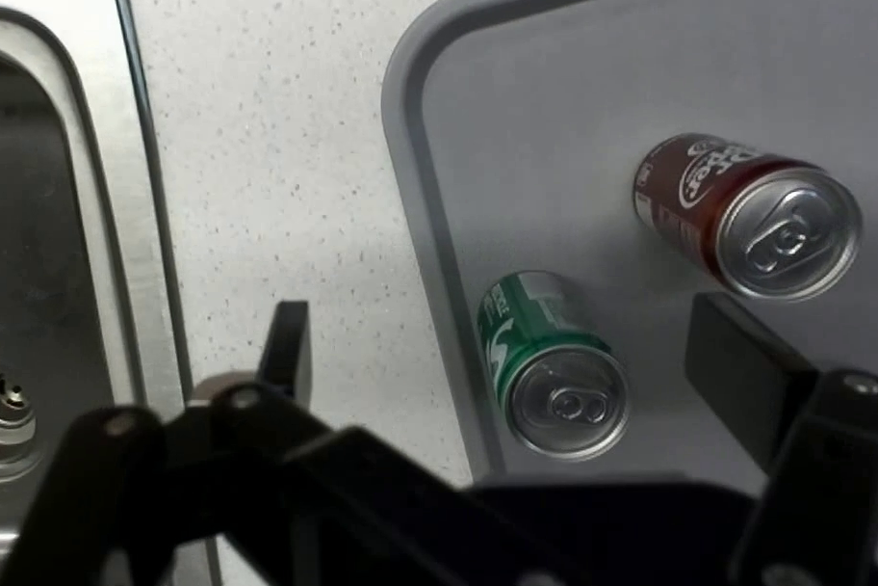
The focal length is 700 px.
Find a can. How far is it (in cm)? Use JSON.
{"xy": [748, 208], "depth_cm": 26.9}
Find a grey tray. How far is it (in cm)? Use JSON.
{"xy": [765, 28], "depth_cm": 34.9}
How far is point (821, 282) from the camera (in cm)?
27.4
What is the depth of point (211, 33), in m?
0.363
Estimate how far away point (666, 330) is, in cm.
39.2
